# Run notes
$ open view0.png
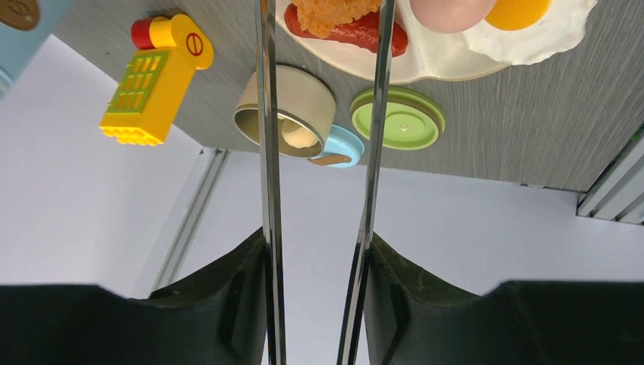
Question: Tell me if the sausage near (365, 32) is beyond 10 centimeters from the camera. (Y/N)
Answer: Y.

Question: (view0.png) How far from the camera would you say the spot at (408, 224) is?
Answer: 59 centimeters.

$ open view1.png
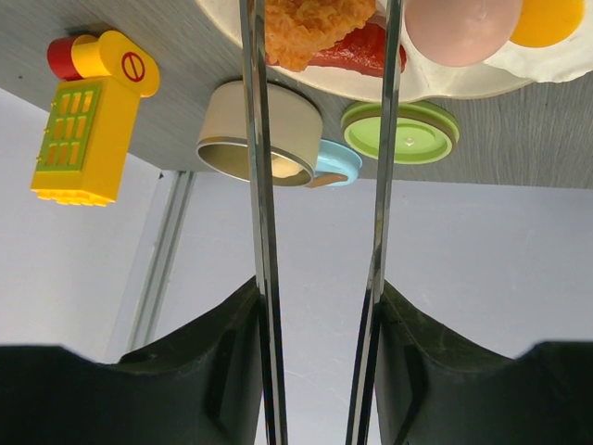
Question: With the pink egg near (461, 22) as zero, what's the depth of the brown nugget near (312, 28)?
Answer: 3 centimeters.

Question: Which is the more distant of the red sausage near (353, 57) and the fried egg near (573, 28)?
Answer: The red sausage.

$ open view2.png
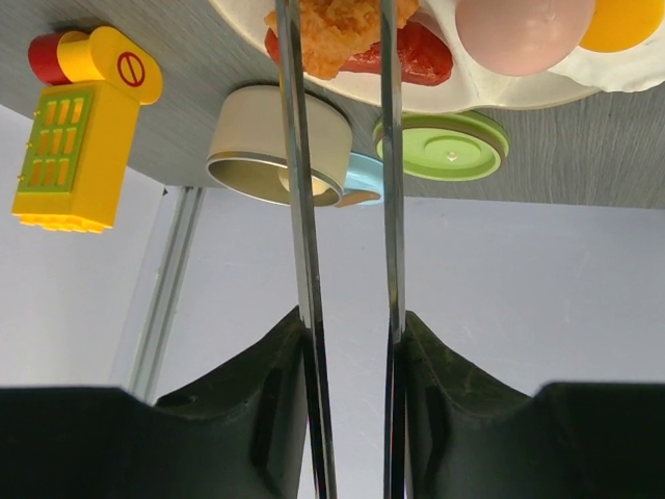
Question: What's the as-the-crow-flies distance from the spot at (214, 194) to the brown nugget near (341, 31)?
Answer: 66 centimeters.

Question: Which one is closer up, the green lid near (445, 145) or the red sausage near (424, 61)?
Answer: The red sausage.

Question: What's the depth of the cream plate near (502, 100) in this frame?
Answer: 24 centimeters.

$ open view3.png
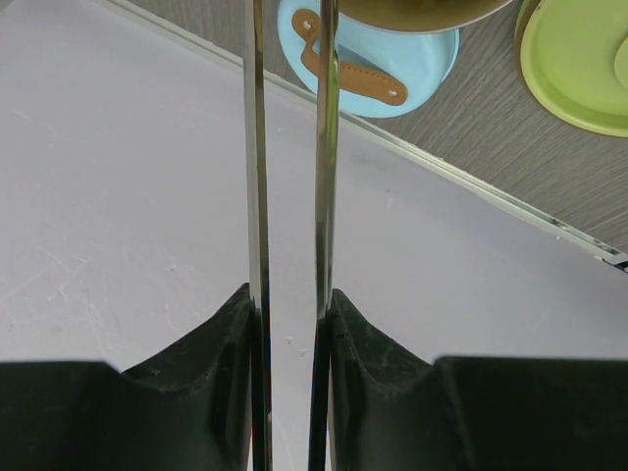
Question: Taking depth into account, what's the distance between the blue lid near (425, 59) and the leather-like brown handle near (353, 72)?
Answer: 4 centimeters.

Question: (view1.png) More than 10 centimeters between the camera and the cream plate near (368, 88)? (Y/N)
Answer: Y.

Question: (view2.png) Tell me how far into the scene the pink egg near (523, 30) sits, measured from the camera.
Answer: 15 centimeters.

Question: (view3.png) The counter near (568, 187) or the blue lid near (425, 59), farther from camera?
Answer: The counter.

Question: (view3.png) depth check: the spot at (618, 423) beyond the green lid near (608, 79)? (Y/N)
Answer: N.

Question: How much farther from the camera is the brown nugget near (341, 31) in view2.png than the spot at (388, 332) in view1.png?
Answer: 9 centimeters.

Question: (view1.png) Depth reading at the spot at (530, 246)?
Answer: 52 centimeters.

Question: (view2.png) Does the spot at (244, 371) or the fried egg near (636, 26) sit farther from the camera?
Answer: The fried egg near (636, 26).

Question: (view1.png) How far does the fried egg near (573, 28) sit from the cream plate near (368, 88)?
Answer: 13 centimeters.

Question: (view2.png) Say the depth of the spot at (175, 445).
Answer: 4 centimeters.

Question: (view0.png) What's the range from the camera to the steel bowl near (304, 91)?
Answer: 36 centimeters.

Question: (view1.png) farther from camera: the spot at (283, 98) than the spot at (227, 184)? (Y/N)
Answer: N.

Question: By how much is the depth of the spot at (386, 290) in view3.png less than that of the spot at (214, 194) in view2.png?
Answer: 41 centimeters.

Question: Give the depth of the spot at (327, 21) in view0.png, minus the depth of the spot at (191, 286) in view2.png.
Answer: -55 centimeters.

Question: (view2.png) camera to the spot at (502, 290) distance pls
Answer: 56 centimeters.

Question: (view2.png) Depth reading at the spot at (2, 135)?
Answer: 54 centimeters.

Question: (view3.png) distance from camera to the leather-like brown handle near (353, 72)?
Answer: 25 centimeters.

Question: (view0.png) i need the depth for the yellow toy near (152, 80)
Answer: 33 centimeters.

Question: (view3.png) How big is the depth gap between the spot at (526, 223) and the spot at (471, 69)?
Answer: 17 centimeters.

